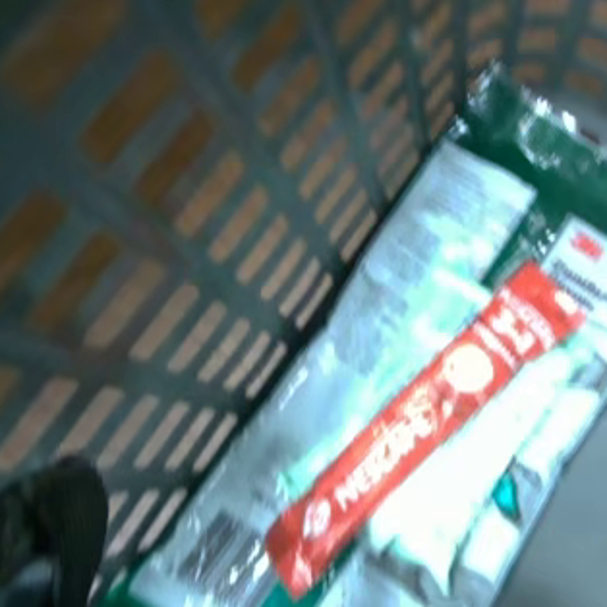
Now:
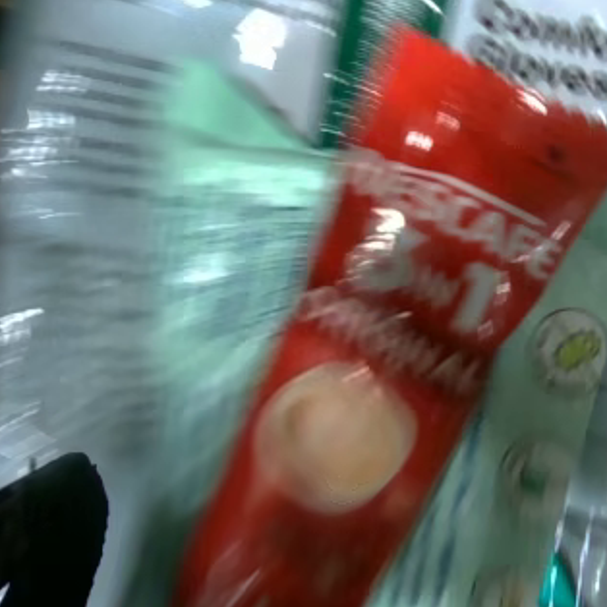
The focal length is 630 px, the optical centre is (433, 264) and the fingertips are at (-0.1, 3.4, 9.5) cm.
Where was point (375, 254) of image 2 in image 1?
[500, 319]
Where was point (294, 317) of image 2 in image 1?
[467, 329]
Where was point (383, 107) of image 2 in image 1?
[516, 279]
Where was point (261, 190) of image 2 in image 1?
[464, 291]
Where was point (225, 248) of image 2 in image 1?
[445, 304]
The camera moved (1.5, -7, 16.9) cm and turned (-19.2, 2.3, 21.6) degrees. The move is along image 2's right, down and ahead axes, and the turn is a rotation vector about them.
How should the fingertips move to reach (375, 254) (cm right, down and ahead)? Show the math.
In image 1: (500, 319)
Lens distortion: small
Without the rotation = (500, 319) rotated by (19.2, -2.3, -21.6) degrees = (452, 85)
Shift in y = 85 - 254 = -169 px
Pixels from centre = 85 - 264 = -179 px
Depth = (focal length × move down - pixels from centre × move ahead) / shift = (630 × (-7) - (-179) × 16.9) / (-169) = (-4410 - (-3025.1)) / (-169) = -1384.9 / (-169) = 8.2 cm
Right of the camera = (x - centre x) × depth / focal length = (375 - 433) × 8.2 / 630 = -0.8 cm
Down from the camera = (y - centre y) × depth / focal length = (254 - 264) × 8.2 / 630 = -0.1 cm
From the fingertips = (right, down, depth) - fingertips = (-0.8, -0.1, 8.2) - (-0.1, 3.4, 9.5) = (-0.7, -3.5, -1.3) cm
Between the fingers? no
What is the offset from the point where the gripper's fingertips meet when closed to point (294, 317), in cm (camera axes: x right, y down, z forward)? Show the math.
In image 1: (467, 329)
Lens distortion: small
Without the rotation = (467, 329) rotated by (19.2, -2.3, -21.6) degrees = (424, 107)
Shift in y = 107 - 317 = -210 px
Pixels from centre = 107 - 264 = -157 px
Depth = (focal length × move down - pixels from centre × move ahead) / shift = (630 × (-7) - (-157) × 16.9) / (-210) = (-4410 - (-2653.3)) / (-210) = -1756.7 / (-210) = 8.4 cm
Right of the camera = (x - centre x) × depth / focal length = (294 - 433) × 8.4 / 630 = -1.9 cm
Down from the camera = (y - centre y) × depth / focal length = (317 - 264) × 8.4 / 630 = 0.7 cm
From the fingertips = (right, down, depth) - fingertips = (-1.9, 0.7, 8.4) - (-0.1, 3.4, 9.5) = (-1.8, -2.7, -1.1) cm
Between the fingers? no
